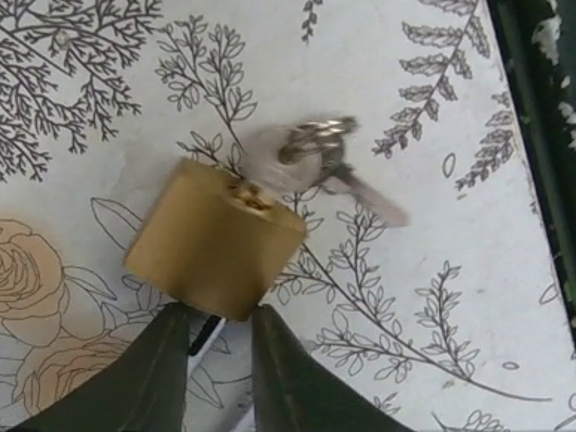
<question>Report the depth value at the small brass padlock. Tell me briefly.</question>
<answer>Approximately 12.8 cm.</answer>
<question>How wide does the hand have to open to take the small brass padlock? Answer in a sentence.</question>
<answer>That'd be about 2.9 cm.</answer>
